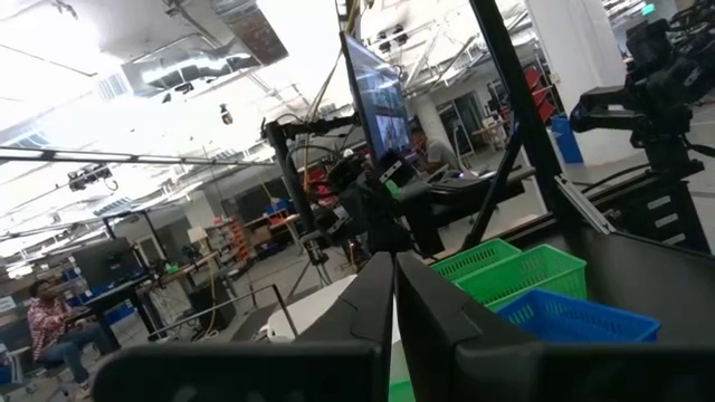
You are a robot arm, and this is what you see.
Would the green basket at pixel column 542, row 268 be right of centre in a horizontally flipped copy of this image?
No.
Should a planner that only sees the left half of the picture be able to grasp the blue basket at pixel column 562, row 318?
No.
